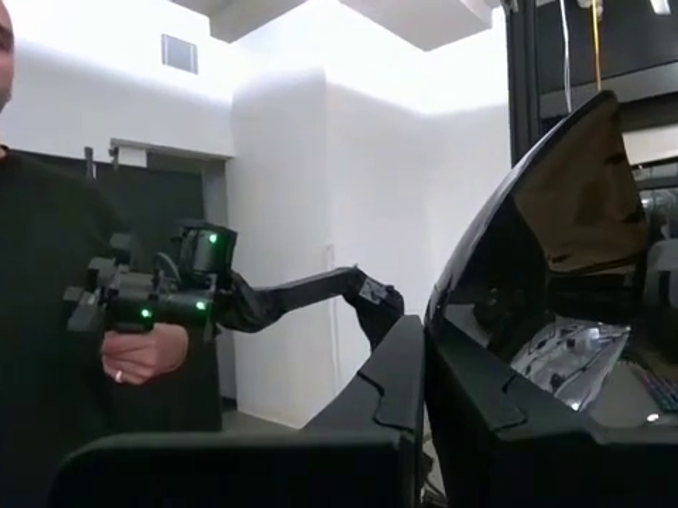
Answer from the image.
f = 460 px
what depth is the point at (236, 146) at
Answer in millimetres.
3752

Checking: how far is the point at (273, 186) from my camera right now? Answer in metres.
3.54

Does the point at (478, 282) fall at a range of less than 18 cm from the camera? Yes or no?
Yes.

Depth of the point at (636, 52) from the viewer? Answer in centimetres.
309

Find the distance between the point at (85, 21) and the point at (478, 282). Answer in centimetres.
374

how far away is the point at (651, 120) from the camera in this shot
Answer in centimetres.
321

